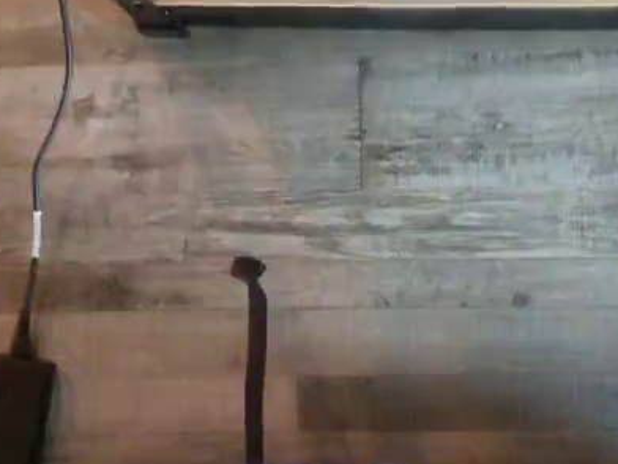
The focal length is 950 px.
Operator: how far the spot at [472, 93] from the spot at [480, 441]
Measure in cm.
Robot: I'd say 33.8 cm.
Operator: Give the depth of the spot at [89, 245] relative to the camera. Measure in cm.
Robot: 97.8 cm from the camera.
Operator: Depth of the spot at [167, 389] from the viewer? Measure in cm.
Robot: Approximately 95.3 cm.
